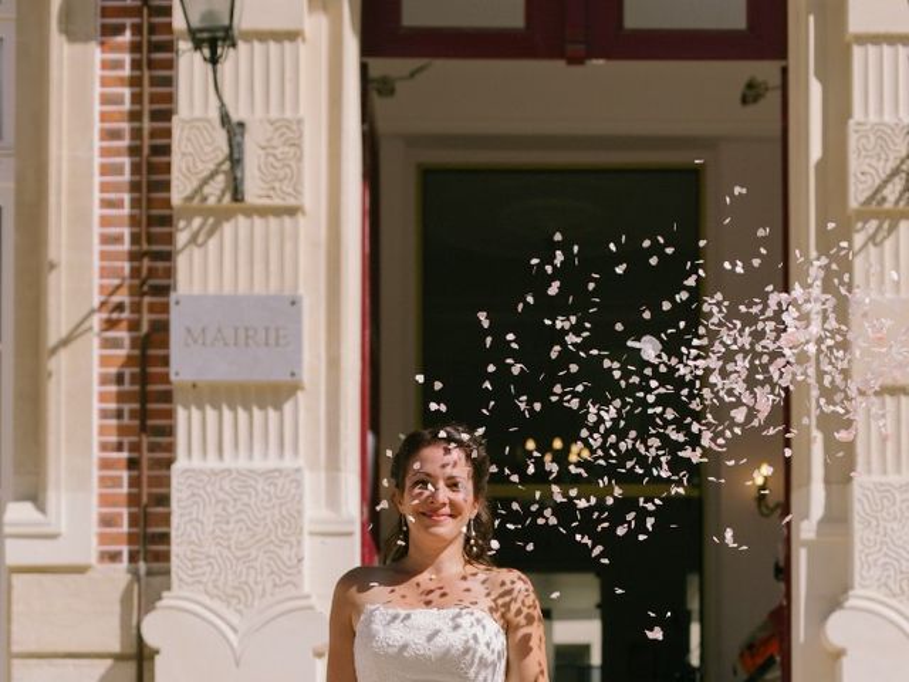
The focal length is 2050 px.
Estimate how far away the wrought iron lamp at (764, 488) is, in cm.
1269.9
